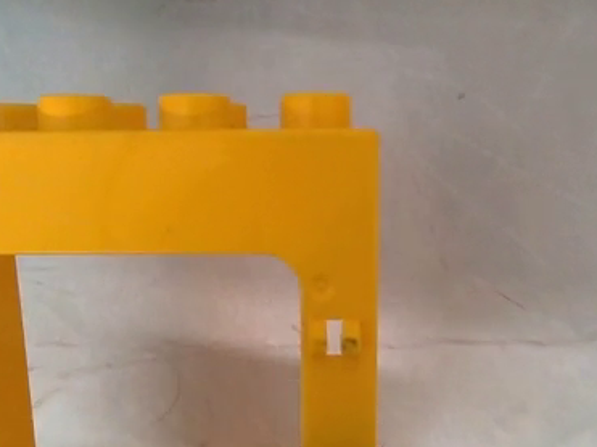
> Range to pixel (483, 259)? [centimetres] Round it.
The camera is 14cm from pixel (483, 259).
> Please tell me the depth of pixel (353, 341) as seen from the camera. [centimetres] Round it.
Maybe 8cm.
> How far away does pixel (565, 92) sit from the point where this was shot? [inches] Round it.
About 5in.
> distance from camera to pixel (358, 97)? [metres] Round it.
Pixel (358, 97) sits about 0.14m away.
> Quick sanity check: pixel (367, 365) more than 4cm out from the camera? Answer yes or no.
yes
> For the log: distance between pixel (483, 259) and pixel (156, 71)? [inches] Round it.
It comes to 3in.
